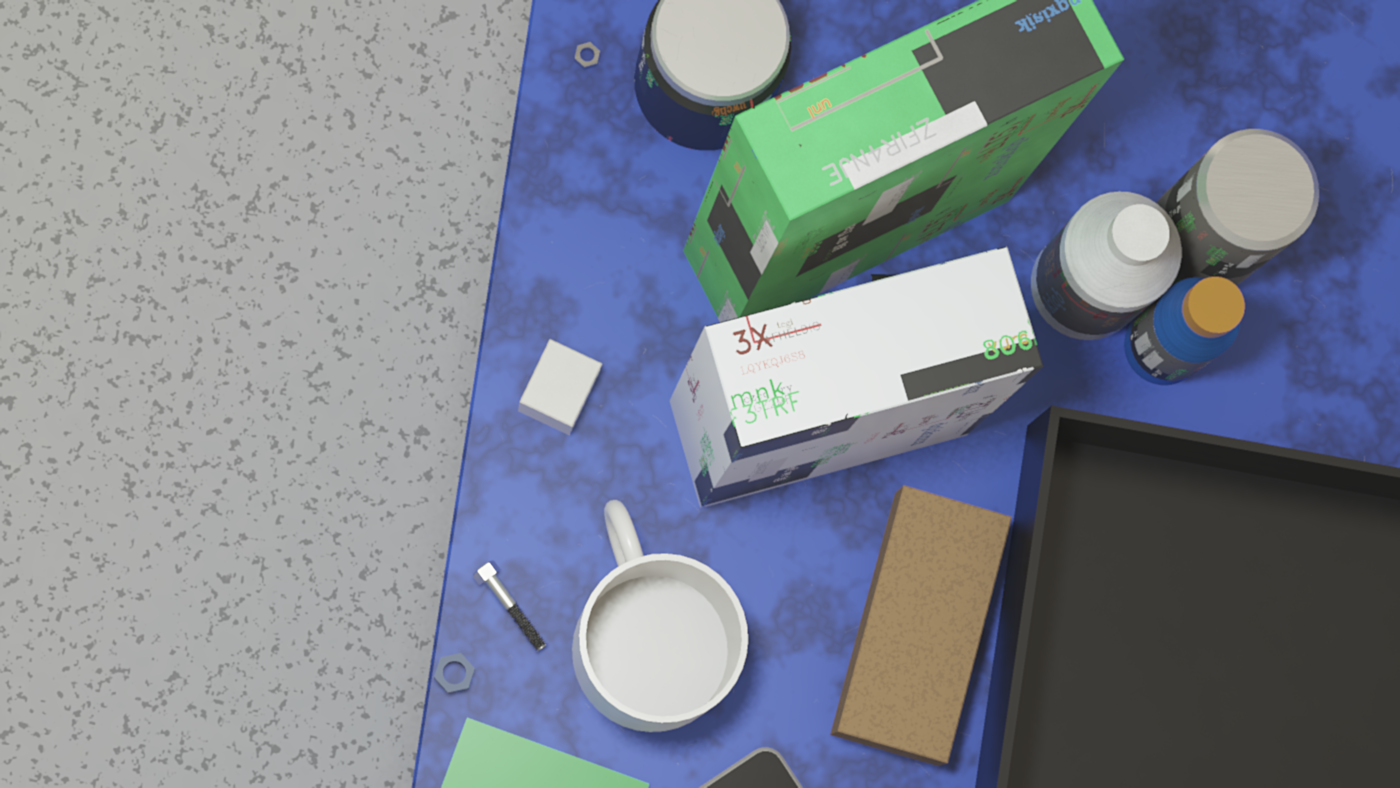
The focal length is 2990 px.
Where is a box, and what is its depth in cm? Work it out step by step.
Location: (921, 626)
Edges: (888, 751), (955, 500)
Size in the image = √((955 − 888)² + (751 − 500)²) = 260 px
Real size ≈ 14.1 cm
Depth = focal length × real size / size in the image = 2990 × 14.1 / 260 = 162.2 cm
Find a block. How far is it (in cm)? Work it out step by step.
Location: (559, 387)
Edges: (542, 422), (576, 352)
Size in the image = √((576 − 542)² + (422 − 352)²) = 78 px
Real size ≈ 4.2 cm
Depth = focal length × real size / size in the image = 2990 × 4.2 / 78 = 161.0 cm
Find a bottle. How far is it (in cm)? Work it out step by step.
Location: (1106, 265)
Edges: (1065, 226), (1146, 307)
Size in the image = √((1146 − 1065)² + (307 − 226)²) = 115 px
Real size ≈ 6.1 cm
Depth = focal length × real size / size in the image = 2990 × 6.1 / 115 = 158.6 cm
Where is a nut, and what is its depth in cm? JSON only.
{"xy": [447, 661], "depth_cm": 160.3}
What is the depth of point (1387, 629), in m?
1.66
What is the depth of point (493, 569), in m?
1.61
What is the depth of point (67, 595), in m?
2.21
